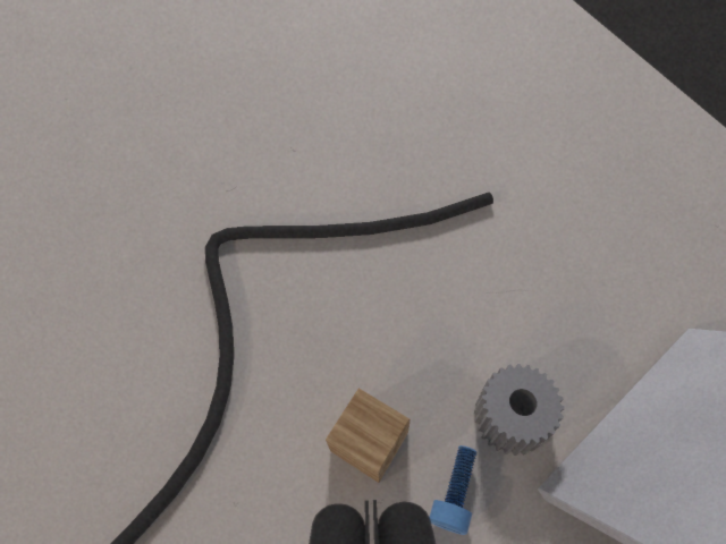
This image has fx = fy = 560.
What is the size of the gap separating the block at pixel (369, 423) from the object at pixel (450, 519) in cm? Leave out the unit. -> 2
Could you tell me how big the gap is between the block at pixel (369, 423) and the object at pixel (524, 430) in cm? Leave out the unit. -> 3
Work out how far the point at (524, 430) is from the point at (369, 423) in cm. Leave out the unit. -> 6
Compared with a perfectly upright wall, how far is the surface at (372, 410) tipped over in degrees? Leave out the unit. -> 90
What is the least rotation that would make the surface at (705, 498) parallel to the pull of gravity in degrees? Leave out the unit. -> 35
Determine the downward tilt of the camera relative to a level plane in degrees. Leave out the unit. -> 61
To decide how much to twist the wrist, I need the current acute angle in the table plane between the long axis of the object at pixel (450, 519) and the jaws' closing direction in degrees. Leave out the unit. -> 69
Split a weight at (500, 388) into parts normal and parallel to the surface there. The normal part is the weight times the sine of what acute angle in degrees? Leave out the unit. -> 90
